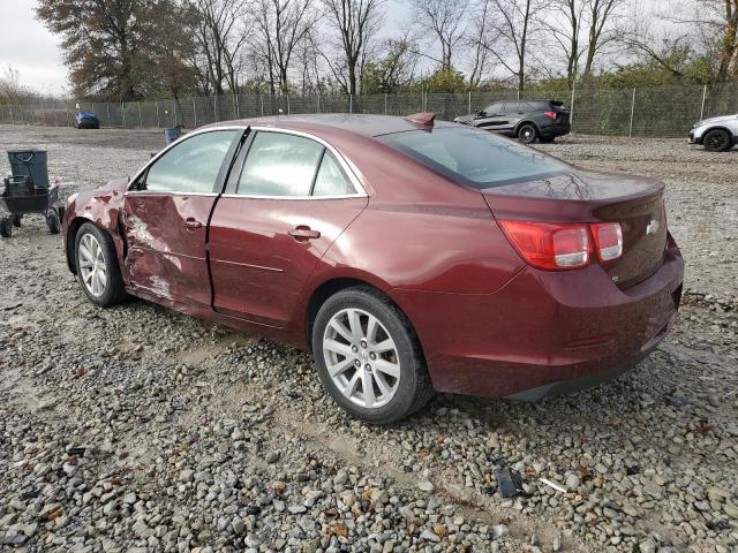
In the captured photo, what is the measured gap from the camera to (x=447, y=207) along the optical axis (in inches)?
107

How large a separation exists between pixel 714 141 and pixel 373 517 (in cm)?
1786

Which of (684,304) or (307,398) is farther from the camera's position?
(684,304)

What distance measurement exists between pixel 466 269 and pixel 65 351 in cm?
302

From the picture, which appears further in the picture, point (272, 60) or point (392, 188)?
point (272, 60)

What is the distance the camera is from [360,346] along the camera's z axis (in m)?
3.04

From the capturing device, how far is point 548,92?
2728 centimetres

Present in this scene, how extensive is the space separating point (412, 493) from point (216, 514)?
0.84 metres

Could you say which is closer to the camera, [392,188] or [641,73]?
[392,188]

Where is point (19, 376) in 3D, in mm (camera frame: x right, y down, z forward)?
(-2239, 638, 3785)

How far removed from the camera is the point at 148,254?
4191 millimetres

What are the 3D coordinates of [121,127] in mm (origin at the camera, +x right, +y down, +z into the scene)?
(-20476, -12362, 48969)

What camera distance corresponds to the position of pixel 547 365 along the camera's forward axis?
252 cm

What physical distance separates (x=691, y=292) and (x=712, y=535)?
303cm

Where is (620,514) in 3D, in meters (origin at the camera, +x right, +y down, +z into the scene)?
(1.03, 0.98, 2.43)

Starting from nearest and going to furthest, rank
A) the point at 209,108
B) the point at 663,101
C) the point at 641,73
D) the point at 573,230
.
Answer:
the point at 573,230
the point at 663,101
the point at 641,73
the point at 209,108

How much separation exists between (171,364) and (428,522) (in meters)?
2.19

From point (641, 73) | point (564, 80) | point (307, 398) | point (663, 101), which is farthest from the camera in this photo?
point (564, 80)

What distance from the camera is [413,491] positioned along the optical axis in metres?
2.62

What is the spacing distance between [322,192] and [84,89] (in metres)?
55.9

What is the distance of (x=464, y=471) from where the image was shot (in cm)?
275

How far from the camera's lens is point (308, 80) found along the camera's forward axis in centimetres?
4684

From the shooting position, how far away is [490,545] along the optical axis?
2.29m
